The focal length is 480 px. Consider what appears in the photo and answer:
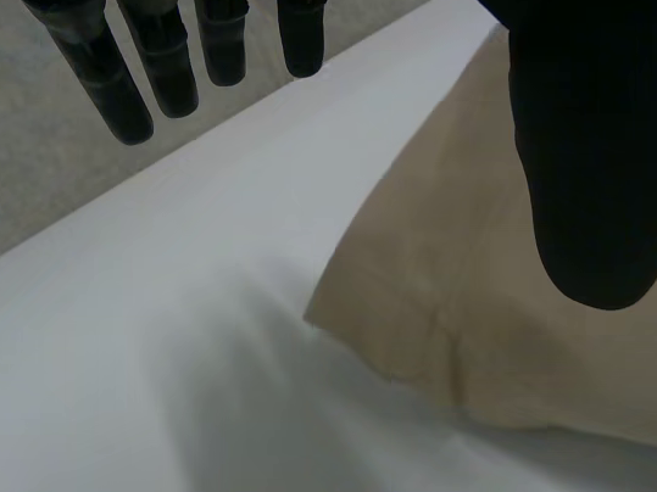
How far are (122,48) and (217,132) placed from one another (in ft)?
0.47

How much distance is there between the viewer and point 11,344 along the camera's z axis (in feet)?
1.19

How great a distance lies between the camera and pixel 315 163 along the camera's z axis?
417 millimetres

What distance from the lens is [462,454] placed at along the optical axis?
169 mm

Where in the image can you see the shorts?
(510, 346)

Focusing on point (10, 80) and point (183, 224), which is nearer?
point (183, 224)

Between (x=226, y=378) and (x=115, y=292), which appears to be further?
(x=115, y=292)

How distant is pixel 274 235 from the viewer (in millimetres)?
341

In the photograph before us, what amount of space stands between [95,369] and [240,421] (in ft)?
0.43

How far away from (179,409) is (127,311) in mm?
126

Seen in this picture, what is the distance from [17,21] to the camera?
1.610 feet

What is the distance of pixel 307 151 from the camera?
44.3cm

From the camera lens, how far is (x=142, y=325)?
31.1cm

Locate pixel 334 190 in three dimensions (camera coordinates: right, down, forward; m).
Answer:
(0.004, -0.042, 0.363)

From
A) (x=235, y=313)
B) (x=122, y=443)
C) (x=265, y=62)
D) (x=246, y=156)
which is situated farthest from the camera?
(x=265, y=62)

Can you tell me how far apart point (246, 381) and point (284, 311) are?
0.05 meters

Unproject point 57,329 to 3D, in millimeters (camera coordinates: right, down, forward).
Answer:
(-204, 63, 353)

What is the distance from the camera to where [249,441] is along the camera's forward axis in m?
0.20
